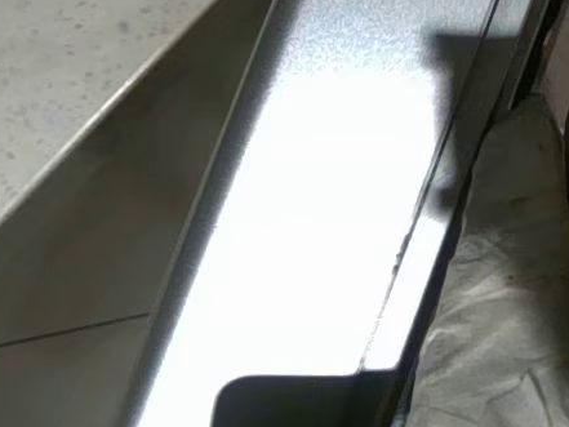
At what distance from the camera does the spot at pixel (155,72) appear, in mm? It's roughly 438 millimetres from the lens.
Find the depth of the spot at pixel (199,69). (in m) 0.464 metres or so.
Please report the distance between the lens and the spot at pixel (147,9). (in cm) Roughly 43.4 centimetres.
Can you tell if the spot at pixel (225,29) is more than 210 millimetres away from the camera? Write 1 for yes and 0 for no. 1
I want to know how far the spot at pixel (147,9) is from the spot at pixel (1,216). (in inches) approx 4.8 inches
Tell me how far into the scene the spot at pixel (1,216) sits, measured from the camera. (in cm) Around 44.7 centimetres.
